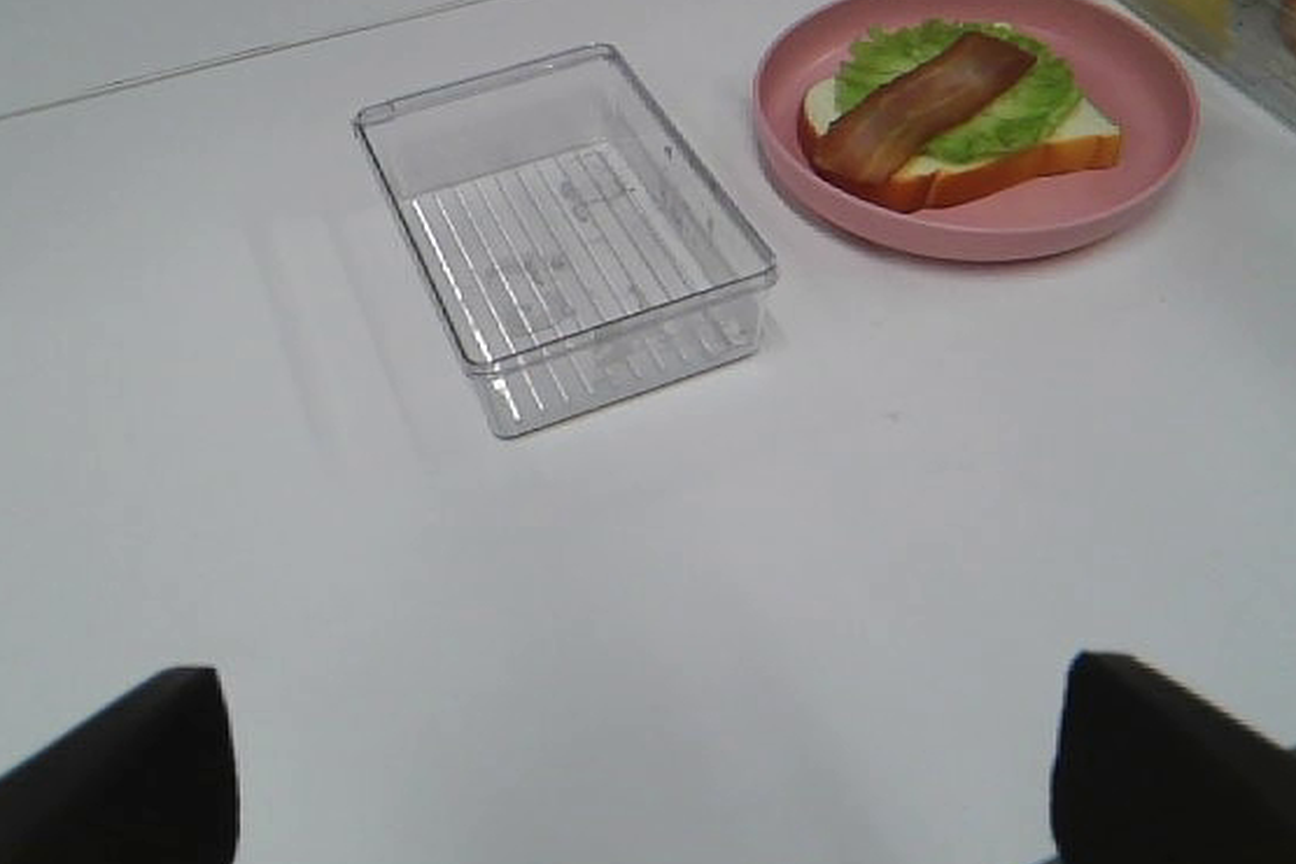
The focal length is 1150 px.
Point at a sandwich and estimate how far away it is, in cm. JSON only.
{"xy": [938, 115], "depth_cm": 54.7}
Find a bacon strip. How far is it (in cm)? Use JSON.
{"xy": [882, 133], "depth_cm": 54.1}
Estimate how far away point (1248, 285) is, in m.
0.510
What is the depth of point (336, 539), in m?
0.443
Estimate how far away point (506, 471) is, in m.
0.461
